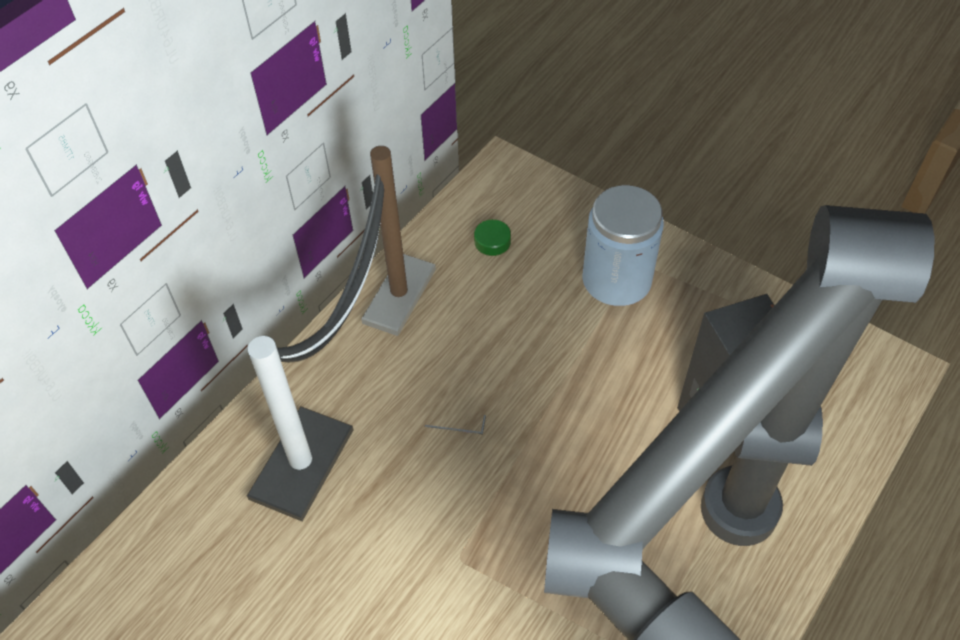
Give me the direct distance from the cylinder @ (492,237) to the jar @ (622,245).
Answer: The estimated distance from the jar @ (622,245) to the cylinder @ (492,237) is 0.209 meters.
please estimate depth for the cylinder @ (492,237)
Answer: Measured from the camera, the cylinder @ (492,237) is 1.336 meters away.
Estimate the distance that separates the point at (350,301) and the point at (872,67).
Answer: The point at (872,67) lies at a distance from the point at (350,301) of about 1.859 meters.
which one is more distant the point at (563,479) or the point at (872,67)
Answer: Of the two, the point at (563,479) and the point at (872,67), the farther is the point at (872,67).
